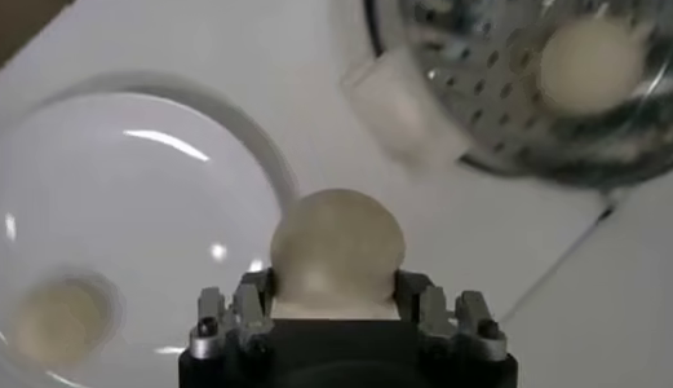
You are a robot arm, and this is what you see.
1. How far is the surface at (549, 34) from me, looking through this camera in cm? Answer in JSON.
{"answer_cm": 35.4}
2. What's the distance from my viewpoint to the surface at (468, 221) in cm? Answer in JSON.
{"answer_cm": 52.4}
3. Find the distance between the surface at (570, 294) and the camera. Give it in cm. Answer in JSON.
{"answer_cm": 51.8}
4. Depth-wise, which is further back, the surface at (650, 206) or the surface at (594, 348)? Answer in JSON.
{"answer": "surface at (650, 206)"}
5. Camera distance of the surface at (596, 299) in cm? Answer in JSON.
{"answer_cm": 49.2}
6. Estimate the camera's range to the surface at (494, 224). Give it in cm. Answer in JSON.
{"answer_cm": 53.2}
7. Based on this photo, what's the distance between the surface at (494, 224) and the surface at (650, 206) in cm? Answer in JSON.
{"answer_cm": 19.0}
